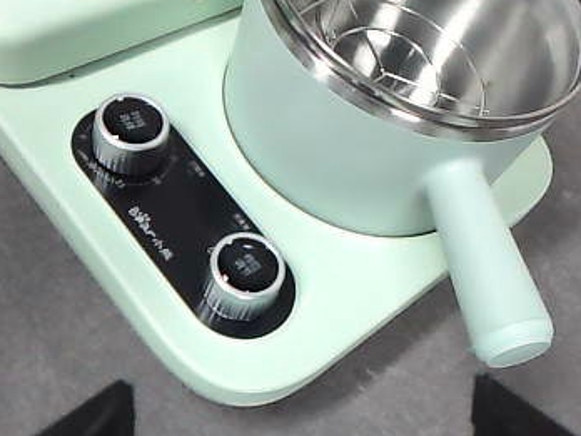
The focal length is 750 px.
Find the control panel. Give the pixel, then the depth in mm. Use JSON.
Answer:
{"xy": [182, 234], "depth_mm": 337}

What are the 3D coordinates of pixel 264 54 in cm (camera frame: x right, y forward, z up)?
(-1.1, 32.6, 7.1)

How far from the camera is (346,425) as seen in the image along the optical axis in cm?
37.3

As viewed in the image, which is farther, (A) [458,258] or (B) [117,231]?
(B) [117,231]

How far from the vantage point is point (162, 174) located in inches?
13.79

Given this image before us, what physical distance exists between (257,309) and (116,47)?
150 millimetres

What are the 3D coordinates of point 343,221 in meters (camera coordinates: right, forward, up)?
(0.025, 0.359, -0.002)

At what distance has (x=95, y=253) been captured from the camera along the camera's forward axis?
32.5 centimetres

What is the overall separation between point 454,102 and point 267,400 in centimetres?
18.2

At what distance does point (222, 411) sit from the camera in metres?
0.359

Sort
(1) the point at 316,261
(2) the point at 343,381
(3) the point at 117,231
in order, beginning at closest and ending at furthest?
(3) the point at 117,231
(1) the point at 316,261
(2) the point at 343,381

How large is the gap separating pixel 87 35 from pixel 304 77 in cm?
11.4

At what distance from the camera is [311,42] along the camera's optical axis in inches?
11.77

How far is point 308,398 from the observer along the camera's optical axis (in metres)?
0.375

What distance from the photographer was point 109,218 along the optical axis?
0.332 metres

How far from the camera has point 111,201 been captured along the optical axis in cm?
33.5

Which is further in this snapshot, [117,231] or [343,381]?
[343,381]

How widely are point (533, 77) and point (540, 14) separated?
0.099 feet
